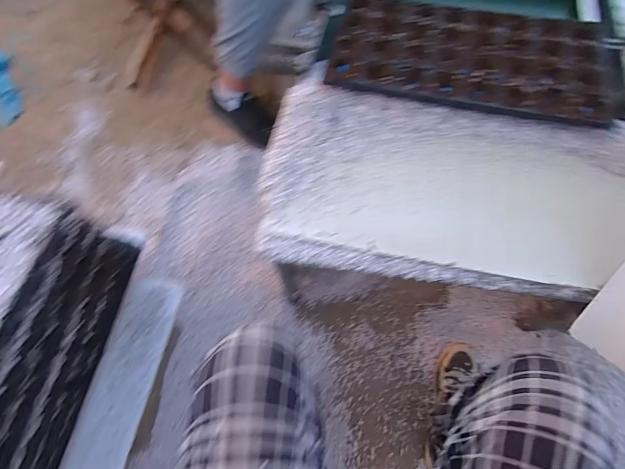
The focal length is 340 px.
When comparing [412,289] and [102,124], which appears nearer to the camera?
[412,289]

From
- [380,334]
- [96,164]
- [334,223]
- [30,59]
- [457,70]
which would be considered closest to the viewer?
[334,223]

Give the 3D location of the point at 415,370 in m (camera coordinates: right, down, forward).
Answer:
(0.230, 0.305, 0.740)

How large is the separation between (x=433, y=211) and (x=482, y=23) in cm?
37.6

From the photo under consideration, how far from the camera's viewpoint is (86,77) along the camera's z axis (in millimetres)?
1097

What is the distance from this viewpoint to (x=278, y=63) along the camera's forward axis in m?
0.647

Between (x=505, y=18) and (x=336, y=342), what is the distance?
724 mm

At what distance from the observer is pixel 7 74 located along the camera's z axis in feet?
3.523

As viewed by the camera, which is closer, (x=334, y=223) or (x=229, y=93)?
(x=334, y=223)

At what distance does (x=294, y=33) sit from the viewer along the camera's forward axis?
63.3 centimetres

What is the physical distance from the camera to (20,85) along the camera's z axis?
1063 millimetres

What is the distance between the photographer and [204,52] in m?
1.107

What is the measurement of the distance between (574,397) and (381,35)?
0.615m

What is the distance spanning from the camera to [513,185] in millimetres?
530

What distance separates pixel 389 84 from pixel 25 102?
43.40 inches

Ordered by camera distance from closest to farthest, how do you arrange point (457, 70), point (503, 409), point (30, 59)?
point (503, 409) → point (457, 70) → point (30, 59)

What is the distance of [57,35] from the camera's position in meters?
1.138

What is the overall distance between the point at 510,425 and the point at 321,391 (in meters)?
0.461

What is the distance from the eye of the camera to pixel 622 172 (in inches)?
20.25

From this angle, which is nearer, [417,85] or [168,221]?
[417,85]

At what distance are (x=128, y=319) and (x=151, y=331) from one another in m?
0.050

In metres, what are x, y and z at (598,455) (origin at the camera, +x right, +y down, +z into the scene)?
(0.255, 0.197, 0.287)

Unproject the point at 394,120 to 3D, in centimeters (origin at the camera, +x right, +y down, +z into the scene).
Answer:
(14.1, -19.5, 58.0)
